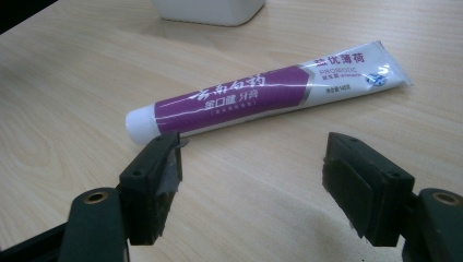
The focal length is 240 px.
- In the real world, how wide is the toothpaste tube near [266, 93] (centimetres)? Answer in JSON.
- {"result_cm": 2.9}
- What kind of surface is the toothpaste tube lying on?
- The toothpaste tube is lying on a light wood-grain surface.
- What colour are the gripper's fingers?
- Black
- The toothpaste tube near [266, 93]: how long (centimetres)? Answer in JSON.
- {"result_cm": 19.6}
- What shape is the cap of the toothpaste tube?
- The cap is shaped like a short, rounded cylinder.
